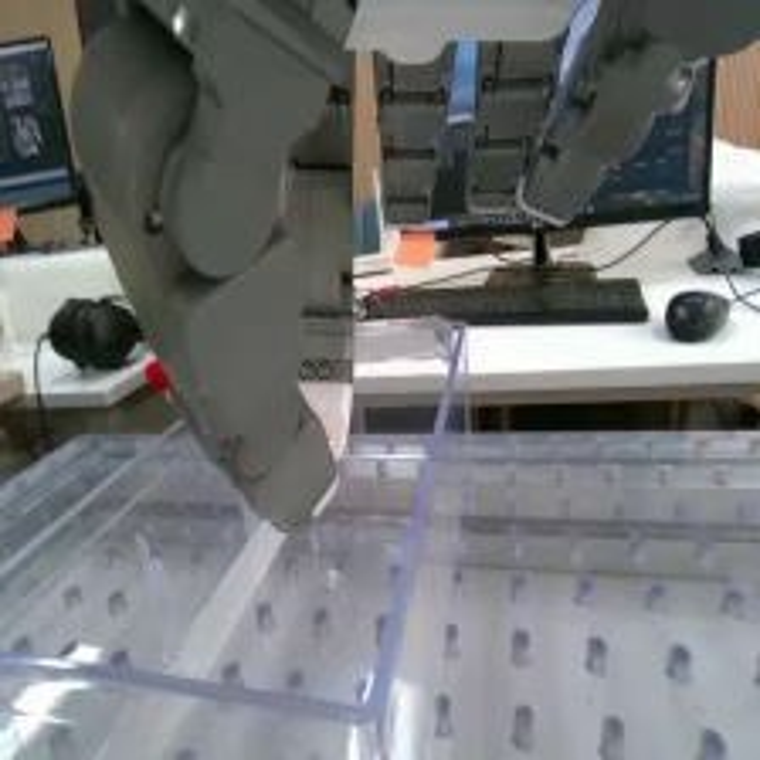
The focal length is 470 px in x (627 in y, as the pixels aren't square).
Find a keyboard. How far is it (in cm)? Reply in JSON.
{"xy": [585, 303], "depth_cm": 68.8}
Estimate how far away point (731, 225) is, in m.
0.822
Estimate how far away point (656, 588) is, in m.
0.174
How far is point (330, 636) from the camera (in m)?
0.173
